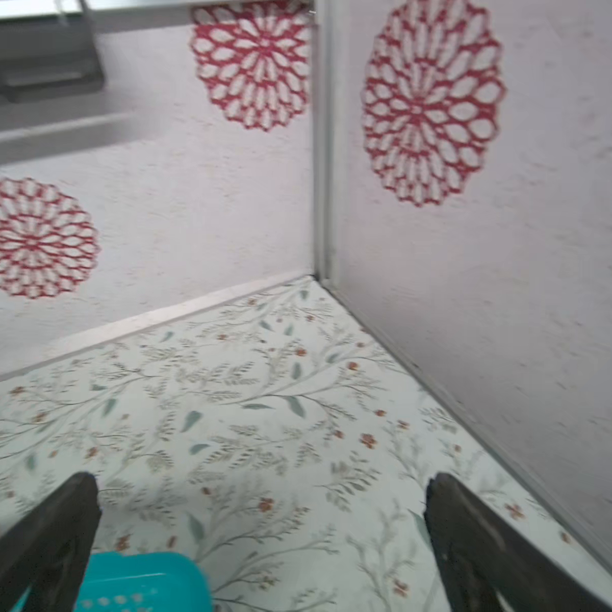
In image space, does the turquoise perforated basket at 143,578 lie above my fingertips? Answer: no
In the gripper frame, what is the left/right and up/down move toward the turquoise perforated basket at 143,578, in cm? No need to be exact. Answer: 7 cm to the left and 15 cm down
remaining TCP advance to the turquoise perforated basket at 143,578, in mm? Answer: around 55 mm
